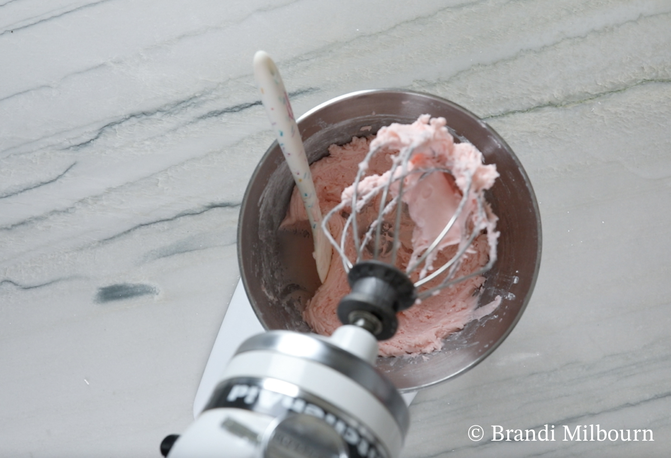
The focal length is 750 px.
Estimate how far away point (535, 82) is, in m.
0.65
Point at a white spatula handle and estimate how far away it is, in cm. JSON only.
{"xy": [292, 149], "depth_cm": 49.9}
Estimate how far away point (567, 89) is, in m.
0.65
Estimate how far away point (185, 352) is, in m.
0.65
